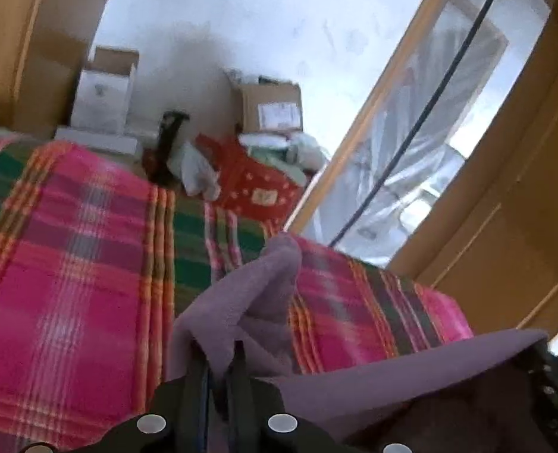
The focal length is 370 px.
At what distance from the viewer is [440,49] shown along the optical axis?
4.839ft

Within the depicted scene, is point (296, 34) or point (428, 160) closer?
point (296, 34)

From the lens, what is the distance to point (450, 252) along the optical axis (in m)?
1.73

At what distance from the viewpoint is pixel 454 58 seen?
1.51m

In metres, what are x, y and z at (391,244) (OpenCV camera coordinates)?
(0.681, 0.099, 2.135)

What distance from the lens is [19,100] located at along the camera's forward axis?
0.58 metres

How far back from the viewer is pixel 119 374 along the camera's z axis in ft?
0.71

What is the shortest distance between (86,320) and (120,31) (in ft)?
3.64

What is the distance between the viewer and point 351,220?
6.509 feet

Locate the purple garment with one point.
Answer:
(399, 393)

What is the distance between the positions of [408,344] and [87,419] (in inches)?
14.94

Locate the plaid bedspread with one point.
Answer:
(30, 298)

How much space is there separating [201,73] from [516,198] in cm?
142.8

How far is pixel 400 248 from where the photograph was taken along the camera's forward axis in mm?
2117

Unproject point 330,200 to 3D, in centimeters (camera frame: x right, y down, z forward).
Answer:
(26.7, -13.7, 188.2)

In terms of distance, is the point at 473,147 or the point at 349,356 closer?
the point at 349,356

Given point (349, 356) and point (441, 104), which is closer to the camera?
point (349, 356)

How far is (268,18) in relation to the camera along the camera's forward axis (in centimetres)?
107.0

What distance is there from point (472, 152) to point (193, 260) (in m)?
1.90
